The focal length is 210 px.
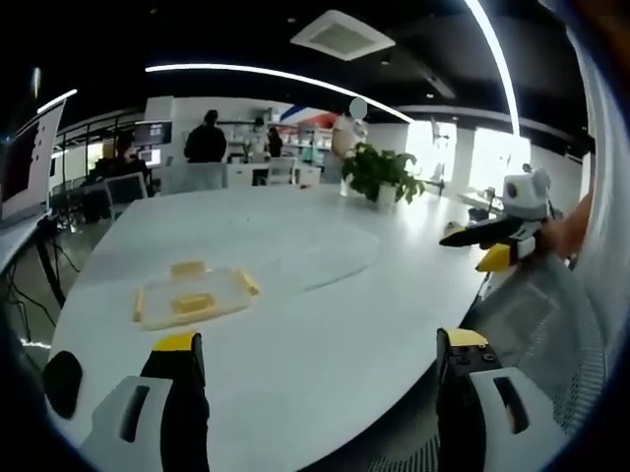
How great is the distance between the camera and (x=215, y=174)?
115.6 centimetres

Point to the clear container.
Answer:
(192, 292)

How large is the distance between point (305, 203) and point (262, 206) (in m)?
0.195

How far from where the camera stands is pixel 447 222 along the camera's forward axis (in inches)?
32.83

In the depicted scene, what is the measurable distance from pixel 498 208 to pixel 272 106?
576.0cm

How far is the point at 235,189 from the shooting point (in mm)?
1052

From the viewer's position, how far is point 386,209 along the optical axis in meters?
0.848

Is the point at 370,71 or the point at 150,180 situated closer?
the point at 150,180

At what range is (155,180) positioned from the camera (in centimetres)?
228.0

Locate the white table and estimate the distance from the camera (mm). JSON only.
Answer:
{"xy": [294, 324], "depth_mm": 256}

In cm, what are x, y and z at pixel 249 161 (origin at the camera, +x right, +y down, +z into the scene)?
(-141.9, -149.6, 385.4)

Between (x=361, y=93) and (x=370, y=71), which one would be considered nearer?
(x=370, y=71)

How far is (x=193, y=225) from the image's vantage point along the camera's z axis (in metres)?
0.529

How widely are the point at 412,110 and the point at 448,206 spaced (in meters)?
4.887

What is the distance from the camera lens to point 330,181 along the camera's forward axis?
2136mm

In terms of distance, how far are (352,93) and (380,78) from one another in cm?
96.2

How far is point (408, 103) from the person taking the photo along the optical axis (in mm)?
4237

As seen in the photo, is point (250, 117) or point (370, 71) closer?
point (370, 71)

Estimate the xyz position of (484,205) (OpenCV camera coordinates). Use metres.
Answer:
(3.285, -0.621, 3.187)
